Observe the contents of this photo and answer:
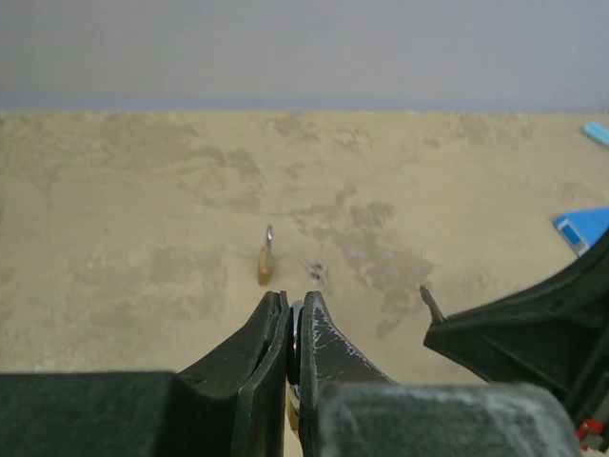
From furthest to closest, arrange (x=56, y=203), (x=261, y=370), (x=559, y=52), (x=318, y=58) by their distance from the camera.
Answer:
(x=559, y=52) → (x=318, y=58) → (x=56, y=203) → (x=261, y=370)

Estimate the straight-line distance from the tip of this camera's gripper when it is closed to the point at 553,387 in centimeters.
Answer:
15.6

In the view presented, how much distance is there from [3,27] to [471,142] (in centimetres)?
59.0

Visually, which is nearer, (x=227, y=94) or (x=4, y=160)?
(x=4, y=160)

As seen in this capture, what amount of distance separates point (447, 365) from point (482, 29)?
1.445ft

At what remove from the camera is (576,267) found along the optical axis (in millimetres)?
206

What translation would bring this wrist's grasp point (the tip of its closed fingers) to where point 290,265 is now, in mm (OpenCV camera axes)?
(-12, 12, 277)

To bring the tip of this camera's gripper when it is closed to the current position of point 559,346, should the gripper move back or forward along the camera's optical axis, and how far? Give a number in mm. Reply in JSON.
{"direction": "forward", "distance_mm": 56}

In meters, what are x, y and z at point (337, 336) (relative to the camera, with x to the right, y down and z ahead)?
(0.008, 0.026, 0.097)

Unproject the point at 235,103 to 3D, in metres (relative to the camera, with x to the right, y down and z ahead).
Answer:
(-0.093, -0.169, 0.559)

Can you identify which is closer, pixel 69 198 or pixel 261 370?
pixel 261 370

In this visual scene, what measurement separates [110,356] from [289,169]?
0.923 ft

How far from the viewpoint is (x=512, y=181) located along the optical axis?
561 mm

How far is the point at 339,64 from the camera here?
54.2 centimetres

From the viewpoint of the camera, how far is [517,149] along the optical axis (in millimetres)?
608

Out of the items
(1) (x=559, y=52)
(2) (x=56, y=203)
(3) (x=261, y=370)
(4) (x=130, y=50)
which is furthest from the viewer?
(1) (x=559, y=52)

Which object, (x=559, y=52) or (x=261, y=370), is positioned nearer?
(x=261, y=370)

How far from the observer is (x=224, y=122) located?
54.0cm

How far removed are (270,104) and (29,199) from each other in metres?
0.311

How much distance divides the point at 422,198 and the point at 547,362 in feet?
1.060

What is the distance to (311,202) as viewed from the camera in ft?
1.576

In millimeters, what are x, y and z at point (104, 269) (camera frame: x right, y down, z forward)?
(-189, 39, 390)

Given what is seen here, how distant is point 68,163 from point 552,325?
1.578ft

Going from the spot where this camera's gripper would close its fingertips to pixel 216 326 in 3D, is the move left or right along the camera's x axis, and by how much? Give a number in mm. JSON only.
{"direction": "left", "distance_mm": 77}

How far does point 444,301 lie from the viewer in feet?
1.402

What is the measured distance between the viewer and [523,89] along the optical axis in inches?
25.32

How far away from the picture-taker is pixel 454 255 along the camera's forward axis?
46.6cm
